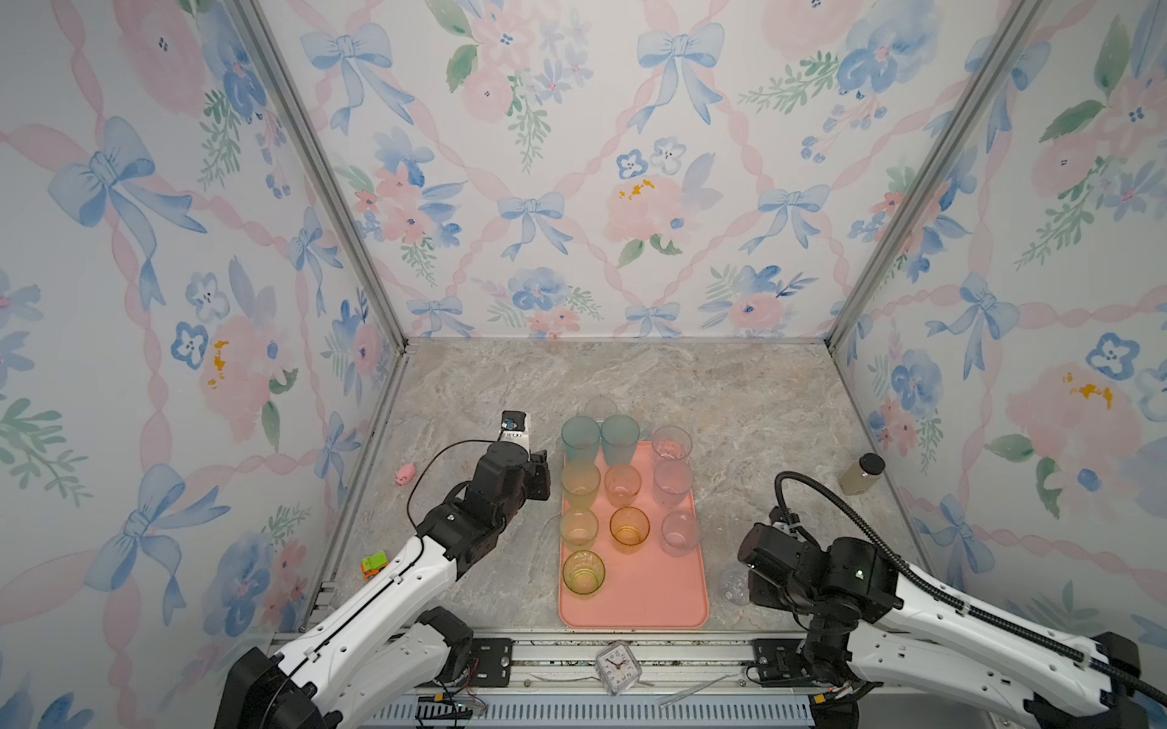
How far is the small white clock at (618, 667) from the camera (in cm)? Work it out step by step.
Edges: (597, 677), (638, 657)
True span ≈ 7.2 cm
Apparent span = sqrt((638 - 597)^2 + (677 - 657)^2) = 46 px
Focal length ≈ 450 px
Distance = focal length * true span / apparent span = 450 * 7.2 / 46 = 70.4 cm
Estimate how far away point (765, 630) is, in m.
0.799
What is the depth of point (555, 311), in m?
1.213
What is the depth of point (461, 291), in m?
1.164
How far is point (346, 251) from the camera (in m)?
1.022
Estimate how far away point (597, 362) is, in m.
1.205
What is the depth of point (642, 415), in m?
1.092
